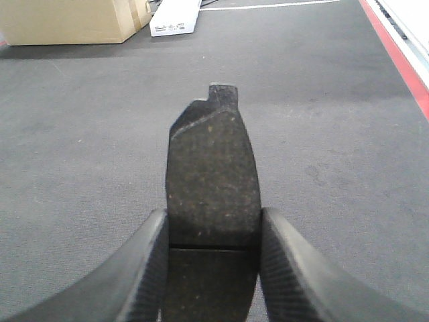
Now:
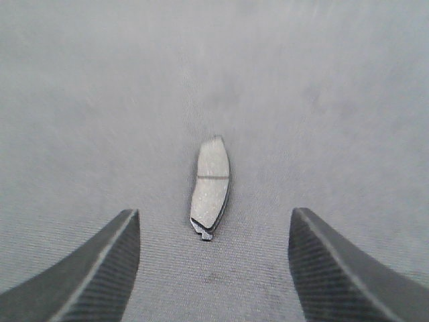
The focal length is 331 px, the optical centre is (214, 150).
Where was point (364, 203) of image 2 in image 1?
[366, 255]
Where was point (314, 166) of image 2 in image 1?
[319, 226]
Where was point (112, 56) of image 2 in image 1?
[148, 147]
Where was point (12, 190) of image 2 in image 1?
[59, 250]
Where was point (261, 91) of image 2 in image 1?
[269, 169]
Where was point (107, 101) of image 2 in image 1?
[142, 180]
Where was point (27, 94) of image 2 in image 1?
[78, 177]
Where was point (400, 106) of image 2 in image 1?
[390, 177]
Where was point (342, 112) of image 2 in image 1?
[340, 183]
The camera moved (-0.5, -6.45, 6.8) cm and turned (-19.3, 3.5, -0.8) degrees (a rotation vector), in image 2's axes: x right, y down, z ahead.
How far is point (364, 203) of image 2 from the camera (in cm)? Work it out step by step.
In image 1: (366, 255)
Lens distortion: small
Without the rotation = (366, 255) rotated by (19.3, -3.5, 0.8) degrees = (335, 141)
Shift in y = 141 - 203 = -62 px
Pixels from centre = 141 - 150 = -9 px
Depth = (focal length * move down - pixels from centre * move ahead) / shift = (331 * (-6.45) - (-9) * 6.8) / (-62) = (-2134.95 - (-61.2)) / (-62) = -2073.75 / (-62) = 33.4 cm
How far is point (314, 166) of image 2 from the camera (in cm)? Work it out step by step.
In image 1: (319, 226)
Lens distortion: small
Without the rotation = (319, 226) rotated by (19.3, -3.5, 0.8) degrees = (295, 114)
Shift in y = 114 - 166 = -52 px
Pixels from centre = 114 - 150 = -36 px
Depth = (focal length * move down - pixels from centre * move ahead) / shift = (331 * (-6.45) - (-36) * 6.8) / (-52) = (-2134.95 - (-244.8)) / (-52) = -1890.15 / (-52) = 36.3 cm
